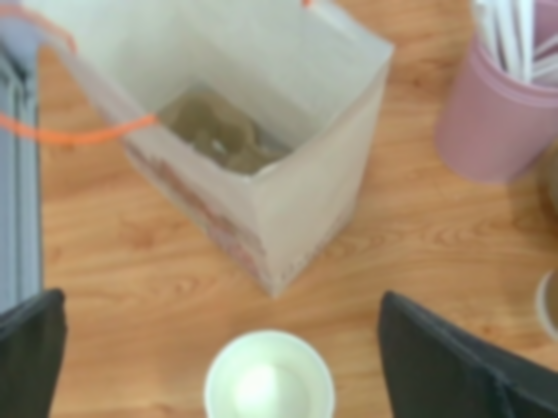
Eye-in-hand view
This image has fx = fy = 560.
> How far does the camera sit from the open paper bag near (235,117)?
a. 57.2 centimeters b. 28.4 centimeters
a
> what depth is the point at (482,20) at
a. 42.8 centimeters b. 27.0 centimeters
a
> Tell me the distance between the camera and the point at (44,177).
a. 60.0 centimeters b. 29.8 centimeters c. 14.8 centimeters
a
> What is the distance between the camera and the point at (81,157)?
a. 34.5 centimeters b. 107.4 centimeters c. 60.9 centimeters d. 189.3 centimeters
c
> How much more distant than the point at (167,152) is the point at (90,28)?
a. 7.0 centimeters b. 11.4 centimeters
a
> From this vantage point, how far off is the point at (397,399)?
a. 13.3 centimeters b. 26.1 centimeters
a
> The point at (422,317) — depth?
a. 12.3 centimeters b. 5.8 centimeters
a
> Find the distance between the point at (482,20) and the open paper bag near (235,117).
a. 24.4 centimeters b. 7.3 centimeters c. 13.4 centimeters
a
